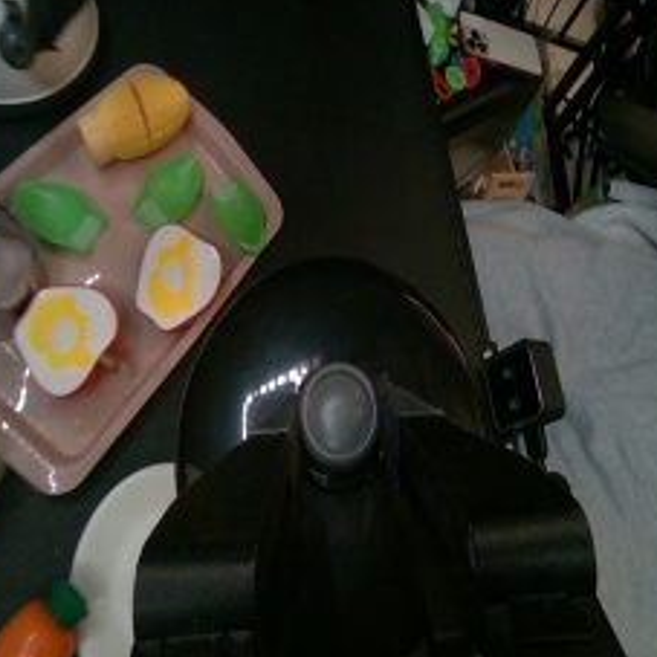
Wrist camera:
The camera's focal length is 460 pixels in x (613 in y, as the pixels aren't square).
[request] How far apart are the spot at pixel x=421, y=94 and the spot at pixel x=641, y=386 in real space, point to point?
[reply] 0.328 m
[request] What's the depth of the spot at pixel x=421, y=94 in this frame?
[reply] 0.421 m
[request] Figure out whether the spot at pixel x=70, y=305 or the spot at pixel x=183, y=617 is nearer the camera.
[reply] the spot at pixel x=183, y=617
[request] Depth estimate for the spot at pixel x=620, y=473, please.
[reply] 0.442 m
